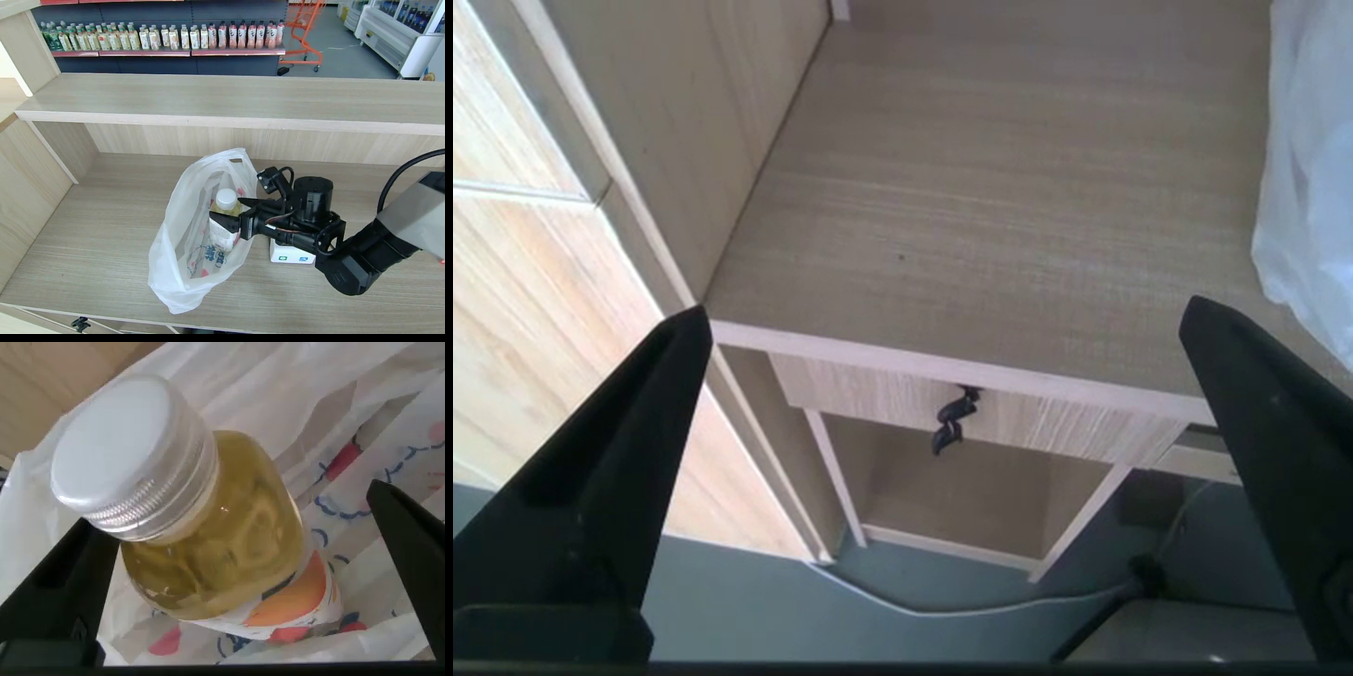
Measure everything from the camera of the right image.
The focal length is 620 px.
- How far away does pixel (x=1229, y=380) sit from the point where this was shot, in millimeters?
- It's 114 mm away.
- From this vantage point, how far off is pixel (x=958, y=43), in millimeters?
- 495 mm from the camera.
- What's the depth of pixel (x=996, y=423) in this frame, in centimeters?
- Maybe 44.3 cm.
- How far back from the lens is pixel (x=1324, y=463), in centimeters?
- Roughly 8.9 cm.
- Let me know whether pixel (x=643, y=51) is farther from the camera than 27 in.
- no
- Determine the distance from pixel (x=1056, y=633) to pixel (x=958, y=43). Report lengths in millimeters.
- 804 mm or so.
